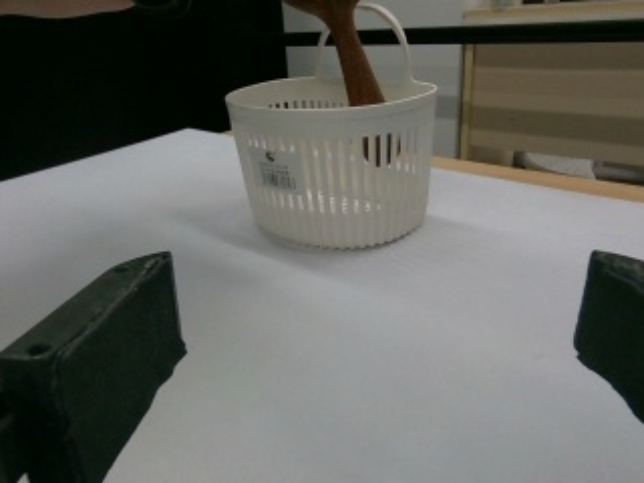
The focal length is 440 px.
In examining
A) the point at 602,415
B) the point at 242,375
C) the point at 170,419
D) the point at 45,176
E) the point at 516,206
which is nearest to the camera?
the point at 602,415

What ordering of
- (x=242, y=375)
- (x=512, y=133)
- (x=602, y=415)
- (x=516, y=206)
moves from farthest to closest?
(x=512, y=133) → (x=516, y=206) → (x=242, y=375) → (x=602, y=415)

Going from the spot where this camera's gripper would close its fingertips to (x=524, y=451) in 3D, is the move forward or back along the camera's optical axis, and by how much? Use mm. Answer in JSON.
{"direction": "forward", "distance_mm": 51}

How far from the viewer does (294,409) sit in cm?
19.2

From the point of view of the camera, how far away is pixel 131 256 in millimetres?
332

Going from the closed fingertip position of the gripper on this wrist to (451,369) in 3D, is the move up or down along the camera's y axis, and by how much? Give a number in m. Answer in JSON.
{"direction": "down", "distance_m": 0.054}

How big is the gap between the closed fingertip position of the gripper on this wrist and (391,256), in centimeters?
19.2

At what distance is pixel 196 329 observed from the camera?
0.25 m

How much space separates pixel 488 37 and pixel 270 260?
0.98 m

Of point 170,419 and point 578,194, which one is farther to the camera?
point 578,194

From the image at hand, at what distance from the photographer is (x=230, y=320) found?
0.827 ft

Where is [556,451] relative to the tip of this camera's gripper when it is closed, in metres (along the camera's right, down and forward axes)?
(0.075, 0.073, 0.049)

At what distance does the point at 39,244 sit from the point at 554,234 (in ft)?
1.32

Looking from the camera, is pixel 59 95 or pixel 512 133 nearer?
pixel 59 95

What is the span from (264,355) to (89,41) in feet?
3.36

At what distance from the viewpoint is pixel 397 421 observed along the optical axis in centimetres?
18.1

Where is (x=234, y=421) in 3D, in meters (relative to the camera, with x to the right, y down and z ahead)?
(-0.037, 0.077, 0.189)

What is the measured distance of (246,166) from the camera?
0.32 meters

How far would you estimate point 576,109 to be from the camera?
1.24 meters

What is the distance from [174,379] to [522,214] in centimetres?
27.9

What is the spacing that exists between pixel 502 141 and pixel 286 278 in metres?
1.34

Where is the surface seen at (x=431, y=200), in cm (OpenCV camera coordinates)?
(9.7, -3.6, 38.1)

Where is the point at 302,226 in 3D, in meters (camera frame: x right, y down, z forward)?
(-0.013, -0.011, 0.309)

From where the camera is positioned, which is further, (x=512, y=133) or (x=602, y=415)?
(x=512, y=133)

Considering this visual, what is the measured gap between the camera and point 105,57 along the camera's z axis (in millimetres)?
1014

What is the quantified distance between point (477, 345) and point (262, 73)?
1.50m

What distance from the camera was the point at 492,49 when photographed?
1.30m
